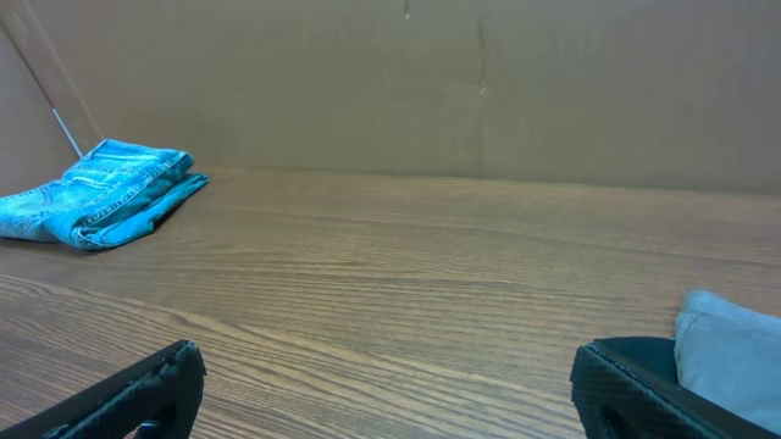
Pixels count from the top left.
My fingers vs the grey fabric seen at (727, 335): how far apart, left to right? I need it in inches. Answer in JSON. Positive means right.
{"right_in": 9}

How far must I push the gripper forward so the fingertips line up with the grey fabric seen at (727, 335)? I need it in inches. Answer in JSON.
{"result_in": 6}

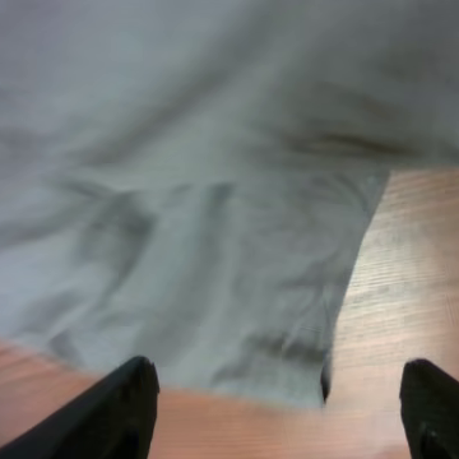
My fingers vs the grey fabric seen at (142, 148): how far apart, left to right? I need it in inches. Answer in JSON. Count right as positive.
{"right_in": -3}

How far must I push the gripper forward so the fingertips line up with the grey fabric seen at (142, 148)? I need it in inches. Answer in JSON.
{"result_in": 7}

